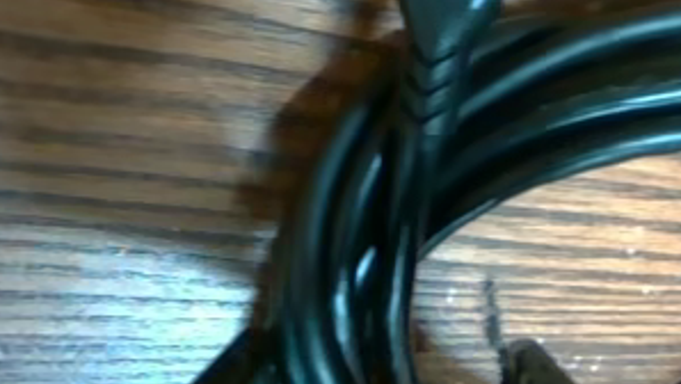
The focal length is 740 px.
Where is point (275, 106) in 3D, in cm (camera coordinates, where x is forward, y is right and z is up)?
(9.6, -0.8, 1.1)

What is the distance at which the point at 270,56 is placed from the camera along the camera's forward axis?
9.3cm

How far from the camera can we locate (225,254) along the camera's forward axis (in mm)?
106

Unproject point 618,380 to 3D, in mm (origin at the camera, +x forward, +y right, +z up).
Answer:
(133, 50, -34)

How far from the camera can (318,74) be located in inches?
3.73

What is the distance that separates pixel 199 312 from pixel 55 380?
0.023 metres

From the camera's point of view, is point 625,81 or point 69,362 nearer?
point 625,81

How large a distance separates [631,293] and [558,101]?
0.048 m

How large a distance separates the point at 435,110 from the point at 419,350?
50 mm

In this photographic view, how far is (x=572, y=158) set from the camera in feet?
0.305

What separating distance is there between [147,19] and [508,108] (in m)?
0.046

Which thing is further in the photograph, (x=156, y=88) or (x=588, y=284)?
(x=588, y=284)

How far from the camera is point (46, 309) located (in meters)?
0.106

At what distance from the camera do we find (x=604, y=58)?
0.299 feet

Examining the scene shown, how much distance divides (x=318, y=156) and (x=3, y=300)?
0.047m

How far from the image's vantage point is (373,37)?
93 mm

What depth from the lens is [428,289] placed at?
11.5 cm

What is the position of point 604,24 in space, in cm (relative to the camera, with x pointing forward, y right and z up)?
(9.0, 3.4, 2.1)

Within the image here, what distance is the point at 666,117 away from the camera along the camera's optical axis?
92 millimetres

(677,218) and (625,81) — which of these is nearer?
(625,81)

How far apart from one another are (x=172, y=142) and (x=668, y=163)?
73 mm
